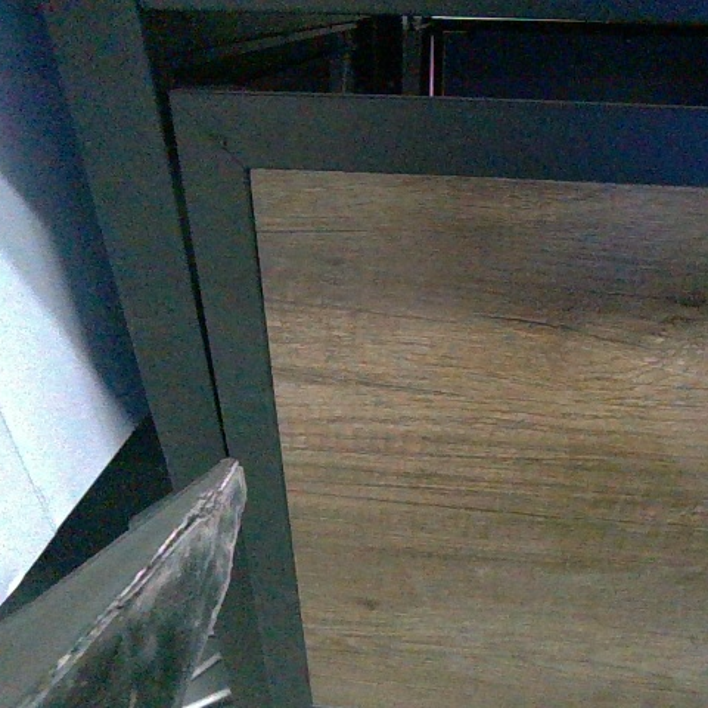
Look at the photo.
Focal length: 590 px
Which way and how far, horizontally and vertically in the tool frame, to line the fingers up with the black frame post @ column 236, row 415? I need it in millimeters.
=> 94 mm left / 85 mm down
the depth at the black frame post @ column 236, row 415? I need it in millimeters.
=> 265 mm
